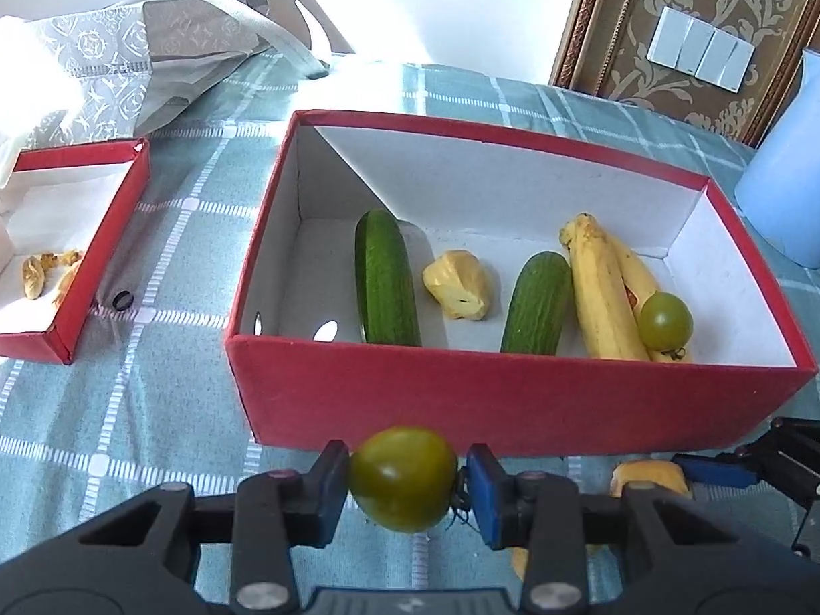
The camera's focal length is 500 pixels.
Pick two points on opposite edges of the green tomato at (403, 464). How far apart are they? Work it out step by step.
Real size: about 3.2 cm
Opposite edges: (391, 531), (410, 427)
Size in pixels = sqrt((410 - 391)^2 + (531 - 427)^2) = 106 px
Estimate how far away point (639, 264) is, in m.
0.328
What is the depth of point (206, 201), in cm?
35.5
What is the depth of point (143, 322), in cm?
28.6
